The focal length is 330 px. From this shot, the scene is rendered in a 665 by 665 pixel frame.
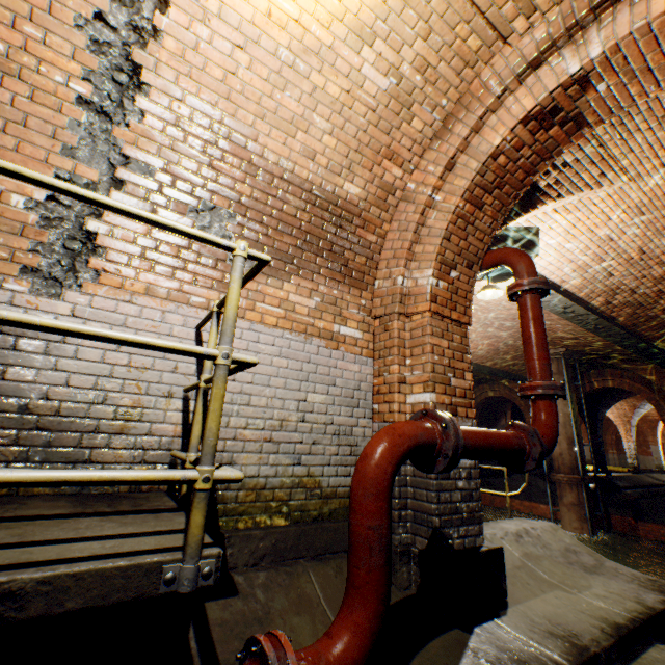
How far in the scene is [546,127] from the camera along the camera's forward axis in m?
2.97

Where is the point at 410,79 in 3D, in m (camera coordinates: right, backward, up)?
(0.73, -3.10, 2.36)

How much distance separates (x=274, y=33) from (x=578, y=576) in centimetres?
586

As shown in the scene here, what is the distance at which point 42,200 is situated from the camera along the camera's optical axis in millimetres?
2273

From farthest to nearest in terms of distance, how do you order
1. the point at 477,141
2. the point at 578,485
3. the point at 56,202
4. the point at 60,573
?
the point at 578,485 → the point at 477,141 → the point at 56,202 → the point at 60,573

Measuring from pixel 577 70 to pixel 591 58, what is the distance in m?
0.10

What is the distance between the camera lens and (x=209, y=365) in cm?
209

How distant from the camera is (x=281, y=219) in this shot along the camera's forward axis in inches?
127

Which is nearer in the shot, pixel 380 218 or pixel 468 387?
pixel 468 387

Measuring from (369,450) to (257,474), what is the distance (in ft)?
4.38

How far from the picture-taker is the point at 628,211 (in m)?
5.05

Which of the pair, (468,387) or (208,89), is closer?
(208,89)

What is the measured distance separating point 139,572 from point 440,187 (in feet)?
12.2

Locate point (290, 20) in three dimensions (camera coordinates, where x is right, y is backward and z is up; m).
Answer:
(-0.33, -2.62, 2.46)

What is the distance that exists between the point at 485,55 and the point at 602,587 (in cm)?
524

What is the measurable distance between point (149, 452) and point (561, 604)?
12.0 feet

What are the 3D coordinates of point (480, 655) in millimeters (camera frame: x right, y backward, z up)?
(950, -2133, -2069)

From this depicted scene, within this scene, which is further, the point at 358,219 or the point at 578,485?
the point at 578,485

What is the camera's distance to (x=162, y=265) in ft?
8.65

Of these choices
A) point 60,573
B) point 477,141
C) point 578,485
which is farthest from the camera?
point 578,485

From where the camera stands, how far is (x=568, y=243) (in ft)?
18.6

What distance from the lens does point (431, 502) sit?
2.82m

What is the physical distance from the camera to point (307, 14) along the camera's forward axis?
2.62m
